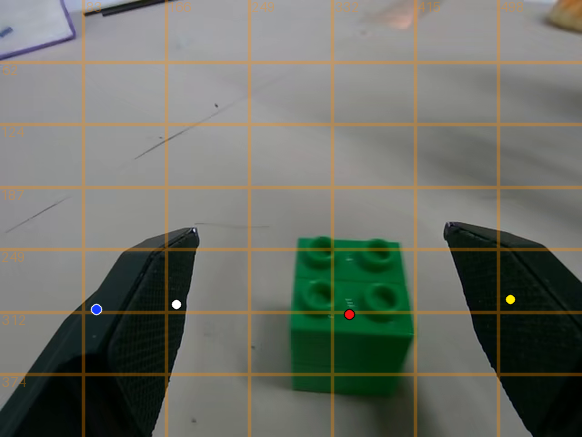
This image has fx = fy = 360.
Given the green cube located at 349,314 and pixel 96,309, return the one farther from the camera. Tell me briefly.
The green cube located at 349,314, it's more distant.
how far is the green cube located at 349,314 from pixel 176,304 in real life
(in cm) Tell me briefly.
Roughly 4.3 centimeters in a straight line.
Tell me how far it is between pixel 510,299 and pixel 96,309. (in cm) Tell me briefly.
That's roughly 7.9 centimeters.
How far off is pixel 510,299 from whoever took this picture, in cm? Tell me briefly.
Estimated at 7.2 centimeters.
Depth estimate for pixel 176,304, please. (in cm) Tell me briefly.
8.4 centimeters from the camera.
